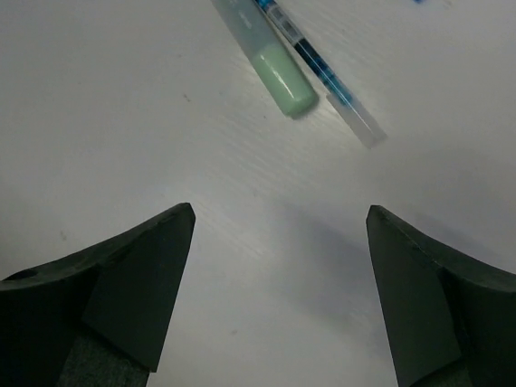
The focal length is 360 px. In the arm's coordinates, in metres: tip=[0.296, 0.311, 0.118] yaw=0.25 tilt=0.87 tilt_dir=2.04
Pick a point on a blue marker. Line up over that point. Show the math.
Blue marker: pixel (363, 125)
Spot straight below the gripper: (320, 192)
Gap right in the picture: about 0.028 m
Gap up in the picture: about 0.044 m
Picture right, in the arm's axes = (cos(yaw), sin(yaw)) = (cos(0.25), sin(0.25)) = (0.969, 0.247)
Picture up, in the arm's axes = (-sin(yaw), cos(yaw)) = (-0.247, 0.969)
Move = gap right * picture right + gap up * picture up = 0.028 * (0.969, 0.247) + 0.044 * (-0.247, 0.969) = (0.016, 0.050) m
New position = tip + move = (0.296, 0.311) + (0.016, 0.050) = (0.312, 0.361) m
Distance to move = sqrt(0.016^2 + 0.050^2) = 0.052 m
Lined up before moving (within 0.02 m)? 0.052 >= 0.02, so no
